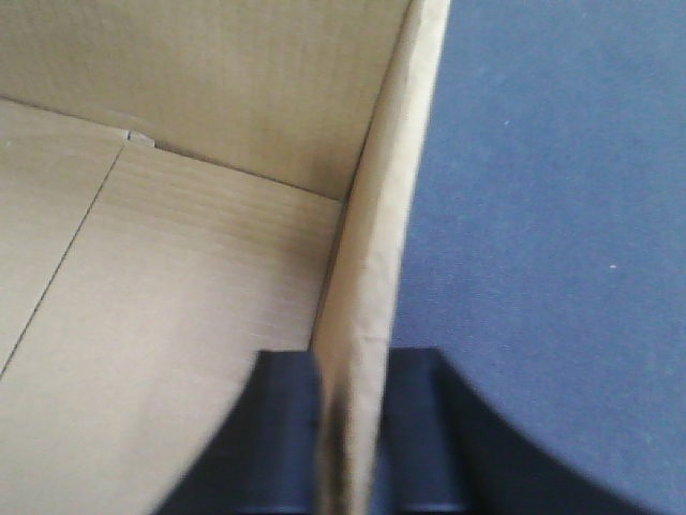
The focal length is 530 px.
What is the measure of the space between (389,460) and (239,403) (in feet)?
0.086

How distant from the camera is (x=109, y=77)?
0.270 m

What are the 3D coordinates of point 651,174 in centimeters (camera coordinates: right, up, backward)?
(25.7, 5.4, -44.3)

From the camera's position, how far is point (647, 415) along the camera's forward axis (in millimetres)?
351

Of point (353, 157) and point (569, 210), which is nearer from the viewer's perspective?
point (353, 157)

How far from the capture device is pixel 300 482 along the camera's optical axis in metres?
0.069

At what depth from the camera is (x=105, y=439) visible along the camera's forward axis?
259mm

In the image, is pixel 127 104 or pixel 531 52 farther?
pixel 531 52

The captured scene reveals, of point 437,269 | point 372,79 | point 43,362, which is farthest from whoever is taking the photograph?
point 437,269

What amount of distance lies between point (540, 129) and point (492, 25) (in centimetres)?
11.4

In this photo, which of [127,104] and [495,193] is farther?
[495,193]

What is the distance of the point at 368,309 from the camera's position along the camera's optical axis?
0.092 metres

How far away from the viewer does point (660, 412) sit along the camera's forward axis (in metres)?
0.354

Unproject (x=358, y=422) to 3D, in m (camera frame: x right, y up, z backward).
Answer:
(0.003, -0.029, -0.085)

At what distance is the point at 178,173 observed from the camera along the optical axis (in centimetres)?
32.0

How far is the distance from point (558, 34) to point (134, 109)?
397mm

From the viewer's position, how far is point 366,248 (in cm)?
10.2

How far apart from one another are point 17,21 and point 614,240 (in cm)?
40.9

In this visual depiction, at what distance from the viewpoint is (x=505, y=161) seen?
0.432 metres

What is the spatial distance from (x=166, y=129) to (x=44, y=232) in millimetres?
88

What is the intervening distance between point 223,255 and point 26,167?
0.413ft

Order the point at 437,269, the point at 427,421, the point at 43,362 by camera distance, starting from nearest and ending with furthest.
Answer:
the point at 427,421 → the point at 43,362 → the point at 437,269

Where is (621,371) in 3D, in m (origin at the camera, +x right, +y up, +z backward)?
(0.192, -0.091, -0.365)
